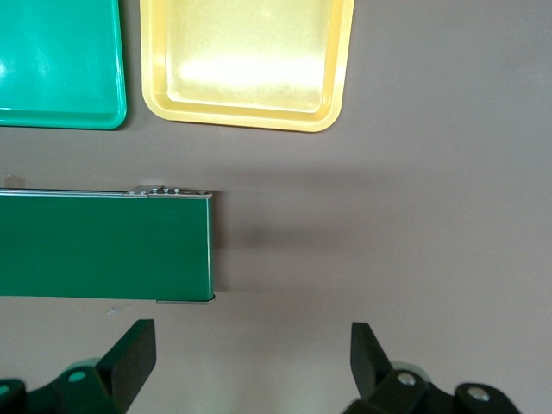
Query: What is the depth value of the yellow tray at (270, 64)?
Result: 45.4 centimetres
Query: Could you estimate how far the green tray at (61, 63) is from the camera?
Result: 45.4 centimetres
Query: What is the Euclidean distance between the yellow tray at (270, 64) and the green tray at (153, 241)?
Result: 29.1 centimetres
